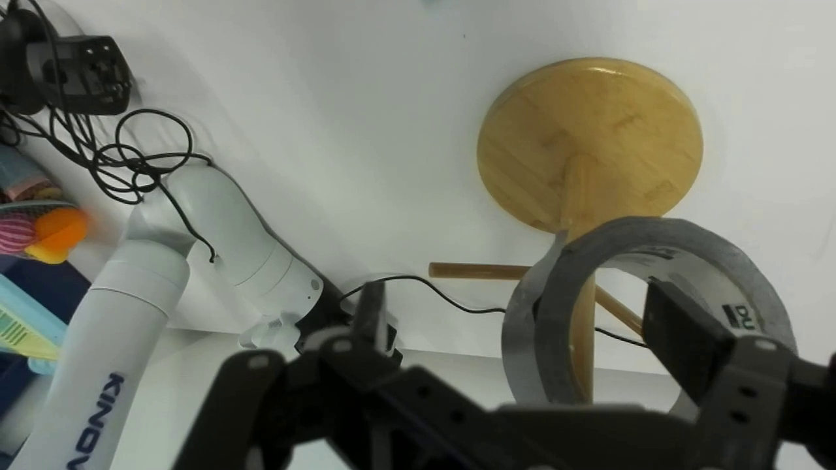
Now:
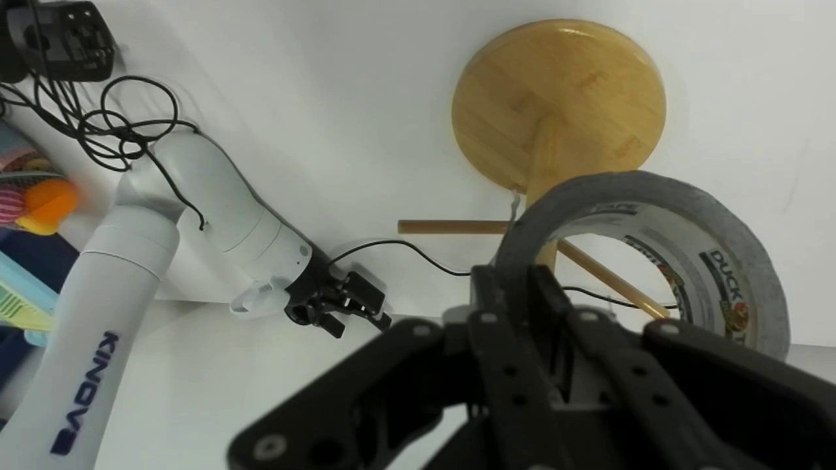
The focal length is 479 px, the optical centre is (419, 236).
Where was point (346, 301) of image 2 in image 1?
hidden
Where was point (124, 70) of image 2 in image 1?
[140, 103]
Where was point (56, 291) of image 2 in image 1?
[63, 321]
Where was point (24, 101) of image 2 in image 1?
[39, 132]
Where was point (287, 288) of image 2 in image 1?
[297, 324]
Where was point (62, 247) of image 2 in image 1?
[71, 275]
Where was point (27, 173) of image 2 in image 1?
[38, 202]
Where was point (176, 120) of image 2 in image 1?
[190, 153]
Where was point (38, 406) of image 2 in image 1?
[38, 454]
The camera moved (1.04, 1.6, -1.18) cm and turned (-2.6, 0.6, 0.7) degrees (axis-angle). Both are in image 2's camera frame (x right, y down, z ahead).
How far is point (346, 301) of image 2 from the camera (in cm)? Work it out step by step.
In image 1: hidden, so can't triangulate
Depth by eye ≈ 60.5 cm
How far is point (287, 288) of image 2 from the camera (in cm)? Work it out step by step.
In image 1: (297, 324)
Lens distortion: small
Without the rotation = (297, 324) rotated by (2.6, -0.6, -0.7) degrees = (294, 303)
Disparity in y = 303 − 288 = 15 px
Pixels from centre = 303 − 236 = 67 px
Depth = (focal length × move down − pixels from centre × move ahead) ÷ disparity = (479 × 1.6 − 67 × (-1.18)) ÷ 15 = (766.4 − (-79.06)) ÷ 15 = 845.46 ÷ 15 = 56.4 cm
